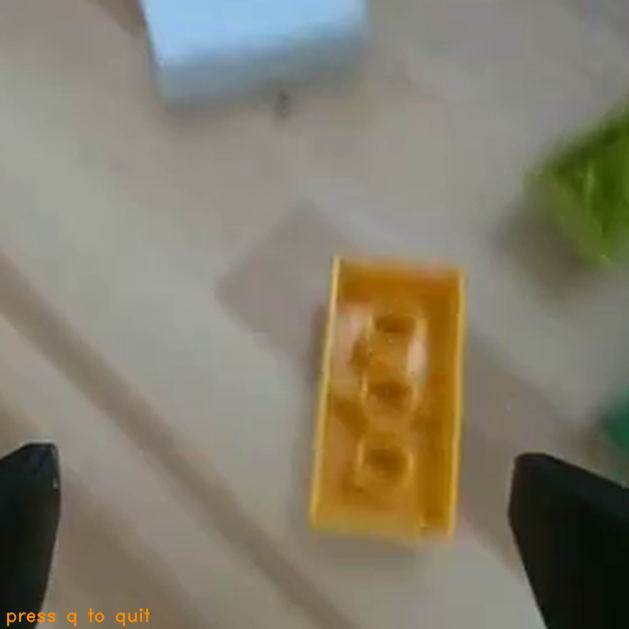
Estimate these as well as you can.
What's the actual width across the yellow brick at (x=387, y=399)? Approximately 0.033 m
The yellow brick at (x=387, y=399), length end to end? Approximately 0.064 m
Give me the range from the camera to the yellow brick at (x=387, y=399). Approximately 0.186 m
